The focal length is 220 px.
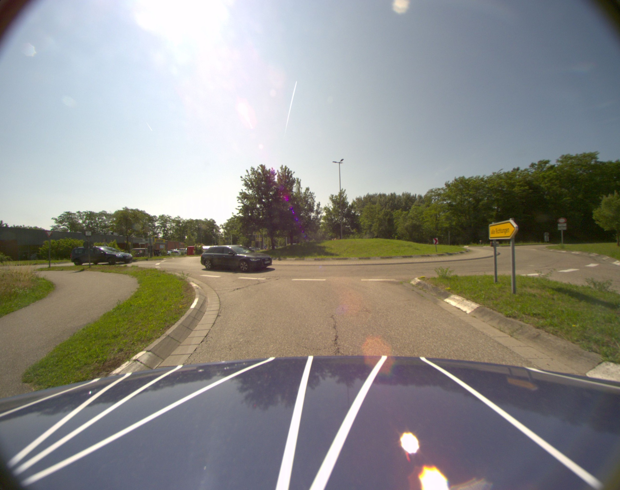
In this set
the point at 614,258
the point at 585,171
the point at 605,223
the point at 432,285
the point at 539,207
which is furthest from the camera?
the point at 585,171

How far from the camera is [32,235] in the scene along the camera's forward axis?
132 feet

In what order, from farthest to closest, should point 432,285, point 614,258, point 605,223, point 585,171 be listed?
point 585,171 → point 605,223 → point 614,258 → point 432,285

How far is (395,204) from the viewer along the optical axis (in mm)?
77089

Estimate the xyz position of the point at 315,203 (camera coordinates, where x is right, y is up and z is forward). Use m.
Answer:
(0.76, 7.24, 35.52)

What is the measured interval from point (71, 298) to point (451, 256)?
21.2 metres

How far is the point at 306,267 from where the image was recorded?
1389 centimetres

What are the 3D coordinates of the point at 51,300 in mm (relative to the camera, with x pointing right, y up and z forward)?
(-8907, -1805, 7455)

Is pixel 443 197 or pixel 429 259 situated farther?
pixel 443 197

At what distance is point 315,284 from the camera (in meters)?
8.94

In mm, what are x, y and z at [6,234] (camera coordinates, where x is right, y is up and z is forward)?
(-54903, 2345, 39178)

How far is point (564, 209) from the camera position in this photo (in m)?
41.7

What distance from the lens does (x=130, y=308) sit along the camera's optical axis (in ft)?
18.4

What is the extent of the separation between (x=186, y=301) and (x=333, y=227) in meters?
29.2

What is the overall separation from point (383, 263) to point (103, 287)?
47.2 feet

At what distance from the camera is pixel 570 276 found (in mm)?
8951

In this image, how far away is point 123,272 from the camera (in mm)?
13414

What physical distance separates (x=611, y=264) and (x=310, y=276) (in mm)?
15898

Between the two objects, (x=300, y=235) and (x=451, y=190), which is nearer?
(x=300, y=235)

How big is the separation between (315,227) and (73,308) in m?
30.0

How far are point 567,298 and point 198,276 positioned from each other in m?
13.7

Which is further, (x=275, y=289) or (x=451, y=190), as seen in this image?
(x=451, y=190)

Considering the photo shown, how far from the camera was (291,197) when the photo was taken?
2459cm
